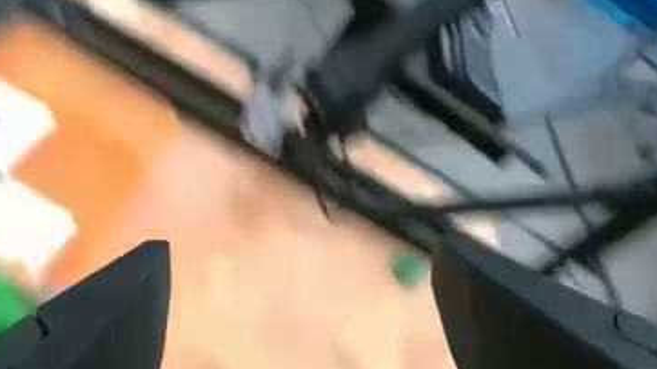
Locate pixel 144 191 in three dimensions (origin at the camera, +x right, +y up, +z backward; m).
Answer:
(-0.187, -0.007, -0.579)

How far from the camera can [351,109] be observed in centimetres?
68.5

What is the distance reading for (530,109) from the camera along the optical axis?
3895 mm

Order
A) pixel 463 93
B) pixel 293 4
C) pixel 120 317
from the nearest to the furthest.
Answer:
1. pixel 120 317
2. pixel 463 93
3. pixel 293 4

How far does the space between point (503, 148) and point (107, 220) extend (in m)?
0.712

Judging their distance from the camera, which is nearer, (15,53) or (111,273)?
(111,273)

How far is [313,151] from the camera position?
0.741 m

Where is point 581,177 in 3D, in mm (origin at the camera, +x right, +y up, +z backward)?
(1414, 49, -3558)

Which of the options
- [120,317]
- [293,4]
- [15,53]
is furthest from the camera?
[293,4]

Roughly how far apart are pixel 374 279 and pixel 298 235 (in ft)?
0.346

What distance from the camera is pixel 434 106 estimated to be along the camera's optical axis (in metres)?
1.024

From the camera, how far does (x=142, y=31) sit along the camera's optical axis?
0.748 meters

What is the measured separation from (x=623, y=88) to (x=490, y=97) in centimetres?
461.8

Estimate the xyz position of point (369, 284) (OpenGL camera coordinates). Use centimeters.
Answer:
(4.4, -11.4, -69.5)

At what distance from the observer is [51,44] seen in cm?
57.3

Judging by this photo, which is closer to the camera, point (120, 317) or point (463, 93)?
point (120, 317)

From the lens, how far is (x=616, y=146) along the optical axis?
428.9cm

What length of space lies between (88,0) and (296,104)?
30.9cm

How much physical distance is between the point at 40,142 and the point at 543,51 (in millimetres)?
4789

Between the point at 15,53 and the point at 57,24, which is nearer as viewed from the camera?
the point at 15,53

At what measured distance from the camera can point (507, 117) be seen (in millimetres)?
1030

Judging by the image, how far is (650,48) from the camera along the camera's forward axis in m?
5.144

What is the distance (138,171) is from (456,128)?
614 millimetres
